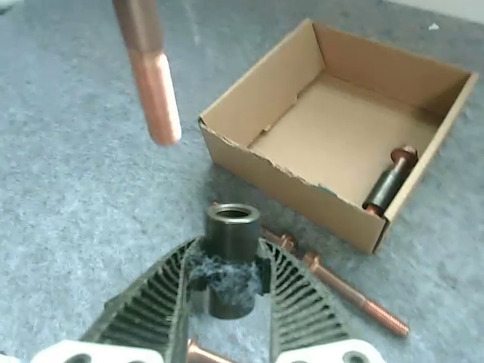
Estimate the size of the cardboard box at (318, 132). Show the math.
Real size ≈ 15.9 cm
Edges: (278, 200), (373, 41)
Size in the image = √((373 − 278)² + (200 − 41)²) = 185 px
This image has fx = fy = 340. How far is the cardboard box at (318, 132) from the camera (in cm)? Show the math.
Distance from the camera = focal length × real size / size in the image = 340 × 15.9 / 185 = 29.2 cm
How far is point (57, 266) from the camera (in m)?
0.258
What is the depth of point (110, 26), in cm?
45.4
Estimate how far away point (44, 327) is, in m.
0.232
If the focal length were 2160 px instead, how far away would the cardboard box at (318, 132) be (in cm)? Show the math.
Distance from the camera = focal length × real size / size in the image = 2160 × 15.9 / 185 = 185.6 cm
